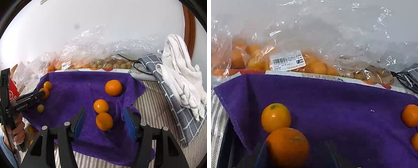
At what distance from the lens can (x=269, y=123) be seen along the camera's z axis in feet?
0.452

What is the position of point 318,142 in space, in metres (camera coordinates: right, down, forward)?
(0.005, 0.066, 0.159)

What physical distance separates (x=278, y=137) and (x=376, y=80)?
0.853 ft

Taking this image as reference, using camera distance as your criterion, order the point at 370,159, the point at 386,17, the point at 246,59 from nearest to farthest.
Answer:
1. the point at 370,159
2. the point at 246,59
3. the point at 386,17

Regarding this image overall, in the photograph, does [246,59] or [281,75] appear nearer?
[281,75]

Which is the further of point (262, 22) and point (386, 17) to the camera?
point (386, 17)

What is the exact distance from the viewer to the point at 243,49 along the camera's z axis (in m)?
0.243

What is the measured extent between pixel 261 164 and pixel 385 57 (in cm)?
30.5

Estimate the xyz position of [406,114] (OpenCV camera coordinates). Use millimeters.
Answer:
(165, 47, 224)

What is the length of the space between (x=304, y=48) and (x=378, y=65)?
0.162 m

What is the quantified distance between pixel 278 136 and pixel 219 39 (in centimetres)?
18.7

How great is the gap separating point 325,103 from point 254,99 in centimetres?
9.9

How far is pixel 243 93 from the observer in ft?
0.493

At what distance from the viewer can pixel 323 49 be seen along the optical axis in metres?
0.283

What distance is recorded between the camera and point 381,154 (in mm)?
164

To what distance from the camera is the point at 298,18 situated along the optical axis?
276 mm

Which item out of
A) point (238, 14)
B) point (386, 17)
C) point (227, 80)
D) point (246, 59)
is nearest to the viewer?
point (227, 80)

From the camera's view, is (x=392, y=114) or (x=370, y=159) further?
(x=392, y=114)

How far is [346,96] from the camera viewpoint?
0.223 metres

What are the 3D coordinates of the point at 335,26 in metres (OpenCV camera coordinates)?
(0.045, -0.121, 0.293)

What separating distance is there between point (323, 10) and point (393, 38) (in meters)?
0.170

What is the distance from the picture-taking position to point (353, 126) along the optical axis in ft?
0.638

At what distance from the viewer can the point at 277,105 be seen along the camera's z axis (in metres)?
0.149
